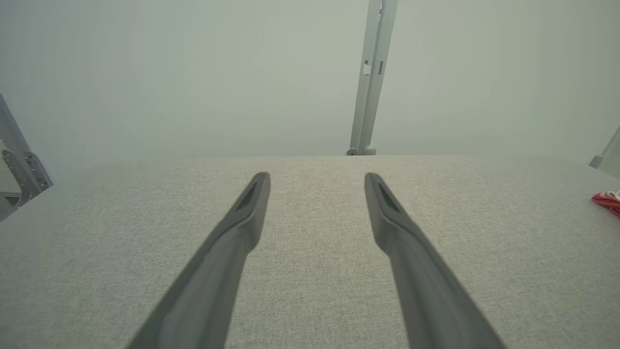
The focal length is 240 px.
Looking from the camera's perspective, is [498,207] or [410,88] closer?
[498,207]

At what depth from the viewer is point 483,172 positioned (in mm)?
392

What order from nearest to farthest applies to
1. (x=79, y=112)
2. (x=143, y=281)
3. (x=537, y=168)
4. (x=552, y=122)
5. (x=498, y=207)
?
(x=143, y=281), (x=498, y=207), (x=537, y=168), (x=79, y=112), (x=552, y=122)

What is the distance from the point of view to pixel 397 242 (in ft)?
0.259

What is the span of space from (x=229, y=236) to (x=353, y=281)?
0.169 meters

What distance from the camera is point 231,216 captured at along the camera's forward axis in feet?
0.274

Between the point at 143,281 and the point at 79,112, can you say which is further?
the point at 79,112

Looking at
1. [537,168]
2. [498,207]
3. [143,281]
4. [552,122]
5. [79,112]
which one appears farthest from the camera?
[552,122]

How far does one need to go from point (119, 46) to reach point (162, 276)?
0.513 meters

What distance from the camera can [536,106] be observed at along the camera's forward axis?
2.130 feet

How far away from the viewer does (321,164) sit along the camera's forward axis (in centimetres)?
38.0

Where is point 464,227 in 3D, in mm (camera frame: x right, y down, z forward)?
(180, 71, 273)

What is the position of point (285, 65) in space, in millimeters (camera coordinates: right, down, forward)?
(-56, -229, 531)

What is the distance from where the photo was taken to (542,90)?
0.624m

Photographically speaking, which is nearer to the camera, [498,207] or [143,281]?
[143,281]

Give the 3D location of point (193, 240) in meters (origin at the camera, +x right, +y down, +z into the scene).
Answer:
(-0.119, 0.075, 0.239)

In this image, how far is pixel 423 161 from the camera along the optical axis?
410 mm

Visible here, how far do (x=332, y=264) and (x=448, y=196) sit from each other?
202 mm

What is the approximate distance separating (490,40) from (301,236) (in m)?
0.638

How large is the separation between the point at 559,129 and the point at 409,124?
0.507 m

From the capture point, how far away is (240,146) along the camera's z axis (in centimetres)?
63.3

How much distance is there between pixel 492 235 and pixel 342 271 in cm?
18.6

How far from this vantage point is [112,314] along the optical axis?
17.6 cm
